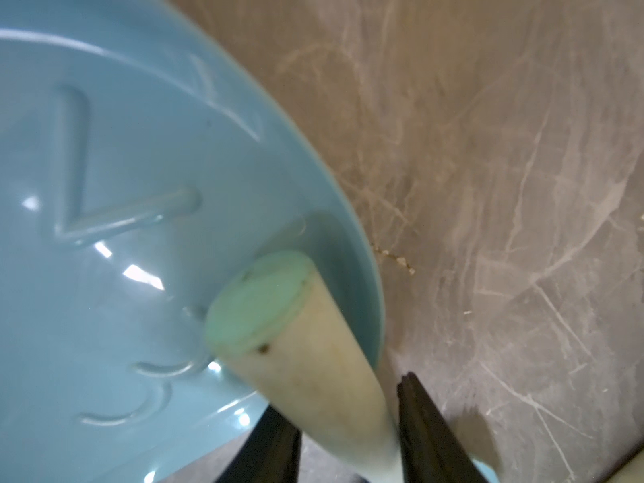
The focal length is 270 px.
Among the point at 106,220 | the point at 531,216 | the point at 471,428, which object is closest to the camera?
the point at 106,220

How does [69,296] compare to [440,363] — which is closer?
[69,296]

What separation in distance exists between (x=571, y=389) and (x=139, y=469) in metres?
0.195

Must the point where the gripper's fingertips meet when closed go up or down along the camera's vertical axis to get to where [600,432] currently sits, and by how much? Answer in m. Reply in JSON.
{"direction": "down", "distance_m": 0.061}

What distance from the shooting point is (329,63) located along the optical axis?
0.230 feet

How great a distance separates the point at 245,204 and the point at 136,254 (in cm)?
2.9

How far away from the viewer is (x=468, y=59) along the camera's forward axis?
0.075m

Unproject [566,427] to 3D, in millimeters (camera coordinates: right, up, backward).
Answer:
(139, -99, -143)

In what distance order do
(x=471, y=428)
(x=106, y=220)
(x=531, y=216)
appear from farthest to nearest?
(x=471, y=428) > (x=531, y=216) > (x=106, y=220)

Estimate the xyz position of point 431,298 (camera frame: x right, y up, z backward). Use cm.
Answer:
(4.2, -2.0, -10.0)

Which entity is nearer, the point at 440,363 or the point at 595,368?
the point at 440,363

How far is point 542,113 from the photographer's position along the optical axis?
8.3cm

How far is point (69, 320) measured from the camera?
0.242 feet

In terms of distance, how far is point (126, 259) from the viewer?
0.235ft

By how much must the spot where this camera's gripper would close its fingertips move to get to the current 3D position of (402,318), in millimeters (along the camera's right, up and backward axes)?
(22, 21, -4)

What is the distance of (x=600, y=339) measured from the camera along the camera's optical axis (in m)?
0.125

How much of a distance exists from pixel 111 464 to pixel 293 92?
0.117 meters

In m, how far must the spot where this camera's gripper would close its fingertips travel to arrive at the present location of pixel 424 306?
0.040

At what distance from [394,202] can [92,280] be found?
0.274 feet

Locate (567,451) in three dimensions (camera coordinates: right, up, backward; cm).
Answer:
(14.7, -11.7, -15.1)

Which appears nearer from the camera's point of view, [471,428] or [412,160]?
[412,160]

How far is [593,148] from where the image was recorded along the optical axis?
0.090 meters

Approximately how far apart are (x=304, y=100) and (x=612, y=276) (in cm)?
15.3

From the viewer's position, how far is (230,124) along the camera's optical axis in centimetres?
6.7

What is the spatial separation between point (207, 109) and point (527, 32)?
0.094 metres

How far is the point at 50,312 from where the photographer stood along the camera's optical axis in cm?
7.2

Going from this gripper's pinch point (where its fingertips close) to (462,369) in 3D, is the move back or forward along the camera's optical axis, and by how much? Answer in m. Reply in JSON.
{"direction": "forward", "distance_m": 0.018}
